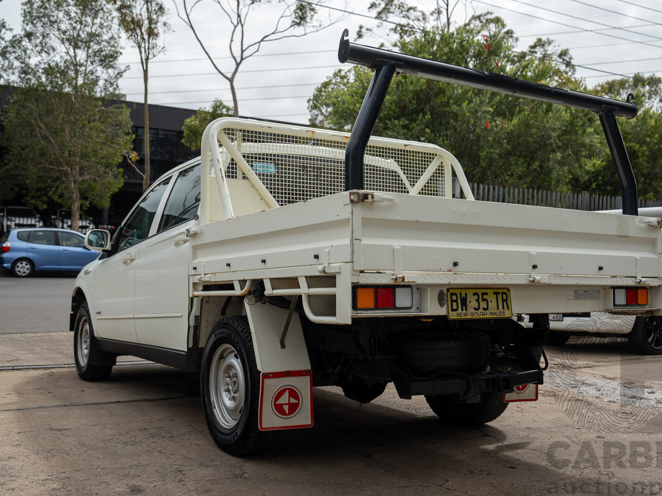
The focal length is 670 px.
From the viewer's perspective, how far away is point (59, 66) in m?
28.7

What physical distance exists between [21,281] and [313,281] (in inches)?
716

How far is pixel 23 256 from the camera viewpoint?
21.0 metres

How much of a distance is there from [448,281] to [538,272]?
2.30 feet

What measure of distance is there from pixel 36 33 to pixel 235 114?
10085 millimetres

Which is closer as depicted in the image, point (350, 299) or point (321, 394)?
point (350, 299)

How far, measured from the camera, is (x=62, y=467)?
13.6ft

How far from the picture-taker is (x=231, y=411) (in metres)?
4.54

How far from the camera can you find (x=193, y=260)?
4.96m

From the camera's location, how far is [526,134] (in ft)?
67.0

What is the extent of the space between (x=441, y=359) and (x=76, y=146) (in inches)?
1079

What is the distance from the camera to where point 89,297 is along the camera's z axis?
714 centimetres

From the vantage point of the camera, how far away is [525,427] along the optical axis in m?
5.30

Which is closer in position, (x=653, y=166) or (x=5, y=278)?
(x=5, y=278)

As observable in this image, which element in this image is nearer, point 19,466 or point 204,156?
point 19,466

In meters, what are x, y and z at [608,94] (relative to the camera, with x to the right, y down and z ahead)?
(14.30, -7.93, 34.63)

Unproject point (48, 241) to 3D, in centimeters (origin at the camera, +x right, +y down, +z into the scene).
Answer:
(-896, -20, 2149)

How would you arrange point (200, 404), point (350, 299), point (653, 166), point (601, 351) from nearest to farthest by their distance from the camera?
point (350, 299) < point (200, 404) < point (601, 351) < point (653, 166)

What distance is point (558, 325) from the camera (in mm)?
8980

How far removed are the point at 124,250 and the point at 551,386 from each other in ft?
14.7

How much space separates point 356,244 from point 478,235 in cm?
86

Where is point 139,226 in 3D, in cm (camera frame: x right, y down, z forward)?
(-181, -20, 640)

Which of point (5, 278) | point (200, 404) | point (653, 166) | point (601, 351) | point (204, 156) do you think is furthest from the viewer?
point (653, 166)
